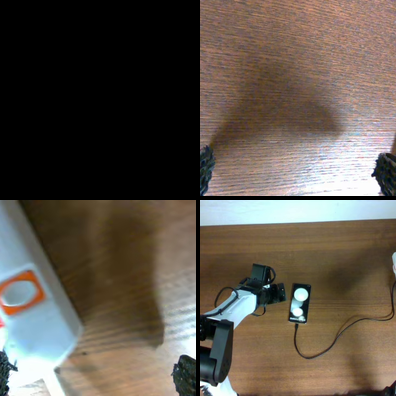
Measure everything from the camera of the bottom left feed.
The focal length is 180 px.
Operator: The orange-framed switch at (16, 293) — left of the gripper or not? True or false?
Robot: true
